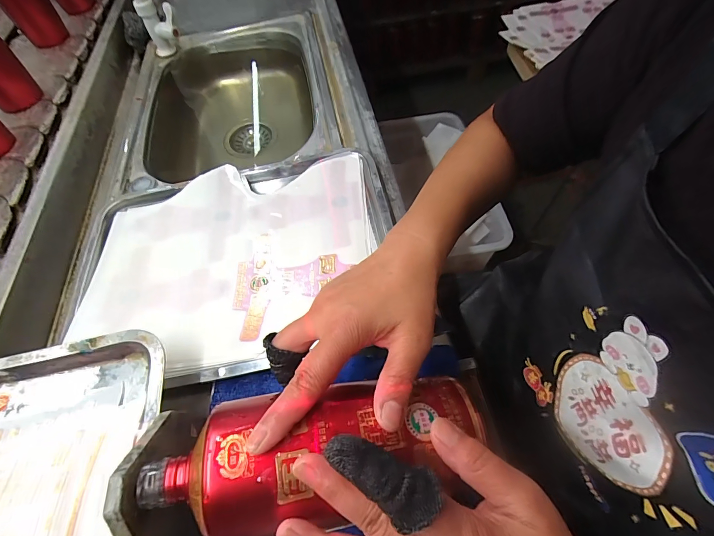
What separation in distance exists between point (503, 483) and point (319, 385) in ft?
0.37

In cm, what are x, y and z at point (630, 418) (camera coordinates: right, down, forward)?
(17.0, 9.4, 21.3)

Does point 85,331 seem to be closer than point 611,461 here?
No

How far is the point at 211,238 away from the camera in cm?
43.9

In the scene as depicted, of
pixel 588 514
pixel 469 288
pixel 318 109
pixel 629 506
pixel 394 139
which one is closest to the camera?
pixel 629 506

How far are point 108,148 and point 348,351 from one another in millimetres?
668

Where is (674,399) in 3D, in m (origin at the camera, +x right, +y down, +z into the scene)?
(0.167, 0.069, 0.180)

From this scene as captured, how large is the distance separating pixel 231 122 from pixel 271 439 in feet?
2.52

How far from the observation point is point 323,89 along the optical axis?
0.58 m

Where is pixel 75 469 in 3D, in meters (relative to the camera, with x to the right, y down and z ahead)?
(-0.222, 0.159, 0.270)

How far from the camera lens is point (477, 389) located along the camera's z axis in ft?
0.99

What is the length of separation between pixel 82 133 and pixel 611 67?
71.9cm

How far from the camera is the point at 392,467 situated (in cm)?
15.9

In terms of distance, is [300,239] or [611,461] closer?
[611,461]

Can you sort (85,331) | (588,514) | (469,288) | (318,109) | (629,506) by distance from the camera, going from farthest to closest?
(318,109) > (469,288) > (85,331) > (588,514) > (629,506)

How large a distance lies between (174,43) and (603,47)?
2.634 feet

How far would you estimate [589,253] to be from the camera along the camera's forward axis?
9.14 inches

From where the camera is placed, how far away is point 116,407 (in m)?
0.29

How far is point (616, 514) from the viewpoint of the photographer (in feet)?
0.79

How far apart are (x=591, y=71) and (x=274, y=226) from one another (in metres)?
0.34

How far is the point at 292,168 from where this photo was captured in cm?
47.8

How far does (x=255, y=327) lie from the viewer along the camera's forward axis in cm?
36.2

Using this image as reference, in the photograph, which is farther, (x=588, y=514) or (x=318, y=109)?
(x=318, y=109)
